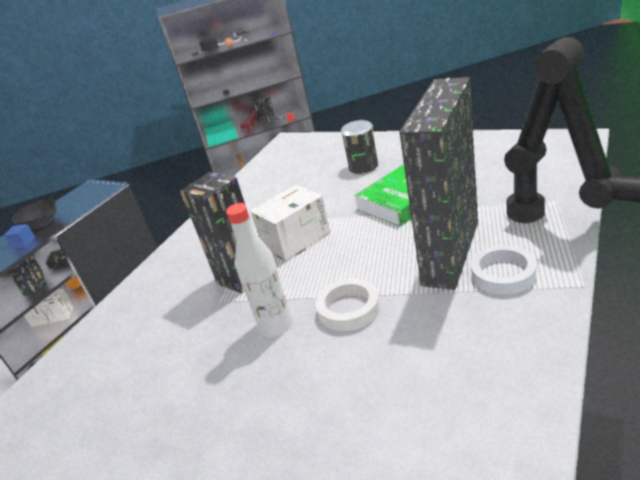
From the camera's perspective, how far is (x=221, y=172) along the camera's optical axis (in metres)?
3.20

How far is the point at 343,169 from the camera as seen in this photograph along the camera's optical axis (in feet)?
4.50

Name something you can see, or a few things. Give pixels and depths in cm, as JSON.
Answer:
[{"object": "box", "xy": [441, 181], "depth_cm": 80.8}, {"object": "bottle", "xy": [259, 276], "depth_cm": 85.0}]

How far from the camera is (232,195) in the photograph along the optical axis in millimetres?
961

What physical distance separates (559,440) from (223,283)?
0.63 m

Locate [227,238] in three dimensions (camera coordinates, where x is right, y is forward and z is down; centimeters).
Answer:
(-16.2, 97.2, -0.3)

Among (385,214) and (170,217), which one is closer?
(385,214)

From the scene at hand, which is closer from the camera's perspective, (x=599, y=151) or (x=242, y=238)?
(x=242, y=238)

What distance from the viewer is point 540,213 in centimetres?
101.7

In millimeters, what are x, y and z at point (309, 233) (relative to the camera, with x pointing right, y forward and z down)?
(-21, 1099, -13)

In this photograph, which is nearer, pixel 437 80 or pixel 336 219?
pixel 437 80

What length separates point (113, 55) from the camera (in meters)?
3.79

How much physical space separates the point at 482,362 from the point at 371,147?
2.140 feet

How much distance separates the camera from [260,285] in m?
0.86

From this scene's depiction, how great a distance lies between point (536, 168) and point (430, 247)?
26.9 cm

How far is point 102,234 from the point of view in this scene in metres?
1.91

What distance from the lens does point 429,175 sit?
2.658 ft

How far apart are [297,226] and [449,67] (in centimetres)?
384.4
